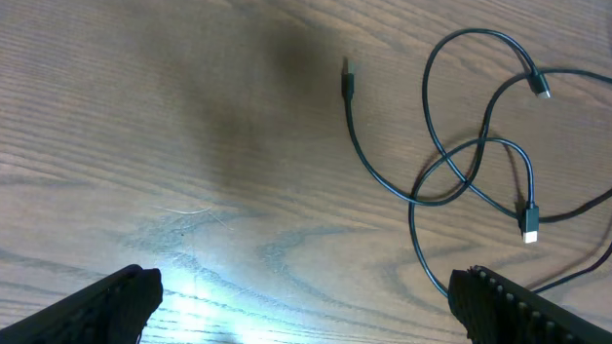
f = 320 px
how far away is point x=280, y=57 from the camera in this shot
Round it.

Looks like 30 centimeters.

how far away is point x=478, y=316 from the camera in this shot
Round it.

Looks like 8 centimeters.

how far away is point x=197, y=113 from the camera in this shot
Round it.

Looks like 28 centimeters.

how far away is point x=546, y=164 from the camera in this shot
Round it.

Looks like 35 centimeters.

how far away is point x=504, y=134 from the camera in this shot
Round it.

Looks like 34 centimeters.

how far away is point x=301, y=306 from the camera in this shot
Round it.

Looks like 28 centimeters.

